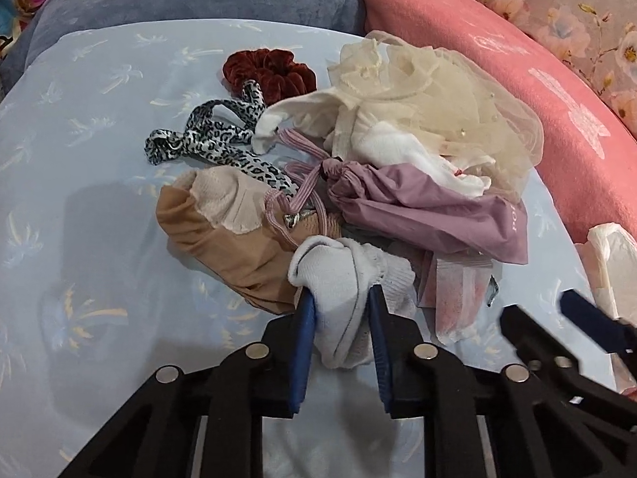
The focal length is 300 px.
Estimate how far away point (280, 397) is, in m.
0.066
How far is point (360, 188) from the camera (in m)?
0.157
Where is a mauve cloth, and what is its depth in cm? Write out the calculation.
Location: (396, 200)
Edges: (414, 245), (435, 182)
Span in the image = √((435 - 414)² + (245 - 182)²) = 66 px
Real span ≈ 3.6 cm
Distance from the camera = focal length · real span / span in the image = 300 · 3.6 / 66 = 16.4 cm
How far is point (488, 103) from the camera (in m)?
0.191
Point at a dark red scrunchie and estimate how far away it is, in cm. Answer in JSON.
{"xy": [284, 78], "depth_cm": 22.4}
